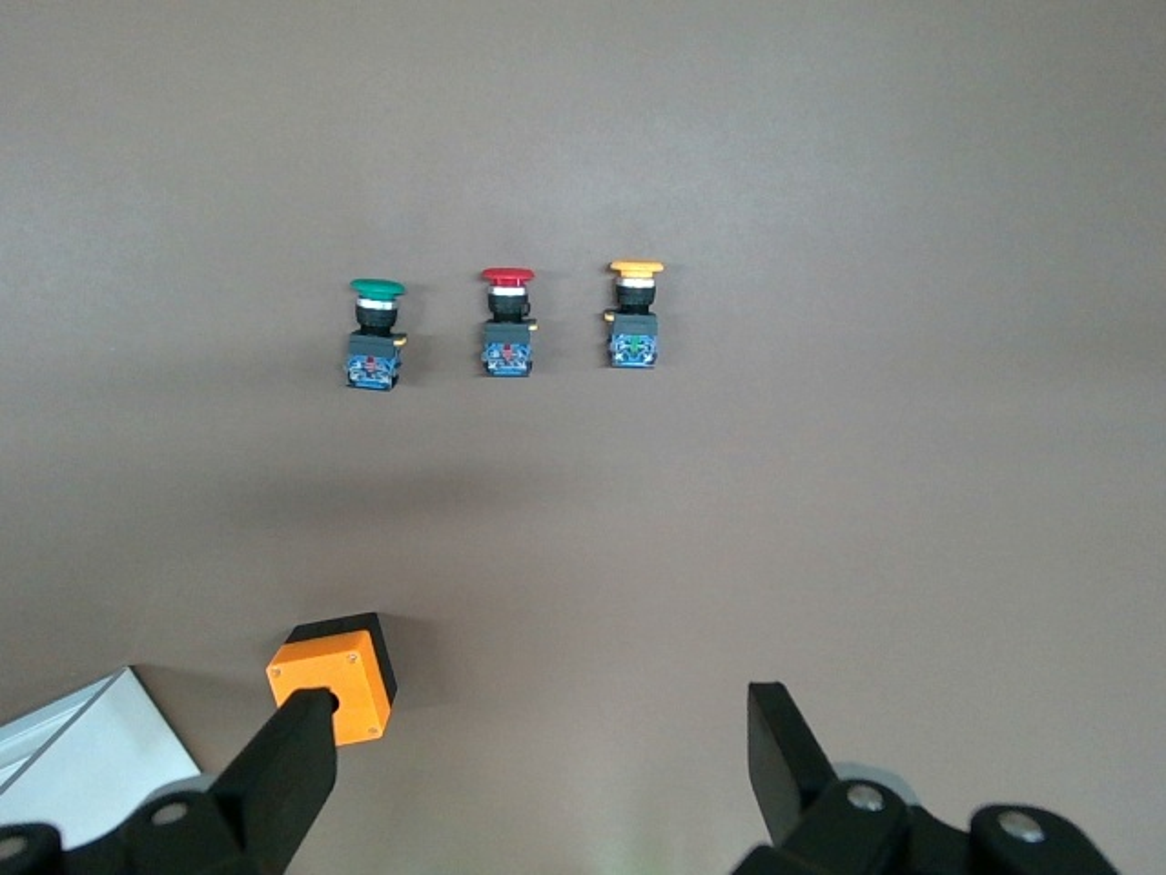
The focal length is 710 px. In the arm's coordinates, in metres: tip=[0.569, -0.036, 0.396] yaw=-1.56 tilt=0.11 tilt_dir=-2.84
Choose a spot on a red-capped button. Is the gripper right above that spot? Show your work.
Red-capped button: pixel (507, 277)
Where the gripper would land: (552, 405)
Offset right in the image: about -0.030 m
Offset up in the image: about 0.097 m
Image right, in the arm's axes = (cos(yaw), sin(yaw)) = (cos(-1.56), sin(-1.56)) = (0.011, -1.000)
Image up, in the arm's axes = (-sin(yaw), cos(yaw)) = (1.000, 0.011)
Move = offset right * image right + offset up * image up = -0.030 * (0.011, -1.000) + 0.097 * (1.000, 0.011) = (0.097, 0.031) m
New position = tip + move = (0.569, -0.036) + (0.097, 0.031) = (0.666, -0.005) m
Distance to move = sqrt(0.097^2 + 0.031^2) = 0.102 m
Lined up (within 0.02 m)? 0.102 >= 0.02, so no
